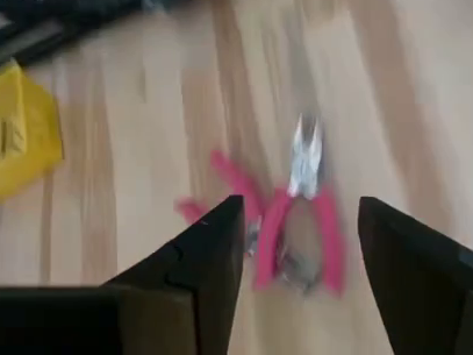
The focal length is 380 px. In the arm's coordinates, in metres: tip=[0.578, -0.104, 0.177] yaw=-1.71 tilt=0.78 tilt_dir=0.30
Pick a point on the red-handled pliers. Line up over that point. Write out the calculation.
Red-handled pliers: pixel (303, 186)
Going straight down, the gripper lands at: (379, 248)
Gap right in the image ≈ -0.053 m
Gap up in the image ≈ 0.048 m
Image right, in the arm's axes = (cos(yaw), sin(yaw)) = (cos(-1.71), sin(-1.71)) = (-0.139, -0.990)
Image up, in the arm's axes = (-sin(yaw), cos(yaw)) = (0.990, -0.139)
Move = gap right × image right + gap up × image up = -0.053 × (-0.139, -0.990) + 0.048 × (0.990, -0.139) = (0.055, 0.046) m
Target = tip + move = (0.578, -0.104) + (0.055, 0.046) = (0.633, -0.058) m
Distance to move = √(0.055² + 0.046²) = 0.072 m
Lined up already (within 0.02 m)? 0.072 ≥ 0.02, so no
